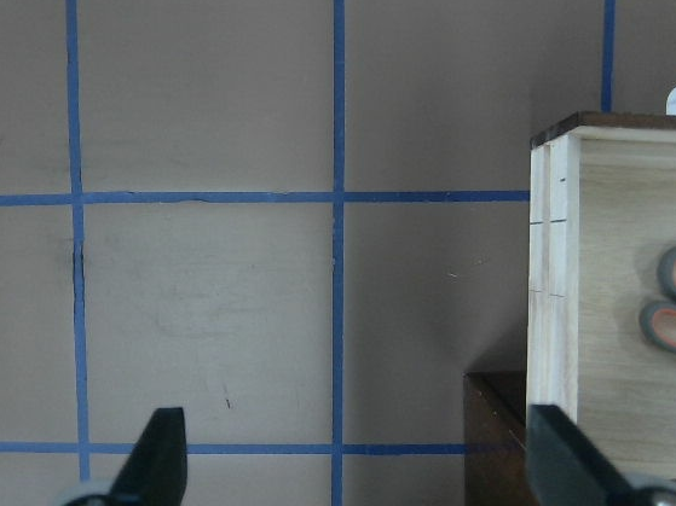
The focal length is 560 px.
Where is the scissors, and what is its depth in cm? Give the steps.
Location: (664, 319)
Endpoints: (666, 251), (666, 349)
Apparent size = 349 - 251 = 98 px
Real size ~ 6.9 cm
Distance = focal length * real size / apparent size = 560 * 6.9 / 98 = 39.4 cm
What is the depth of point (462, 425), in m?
0.525
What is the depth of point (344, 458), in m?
0.528
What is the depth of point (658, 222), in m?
0.404
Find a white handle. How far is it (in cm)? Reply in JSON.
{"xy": [675, 96], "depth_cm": 37.4}
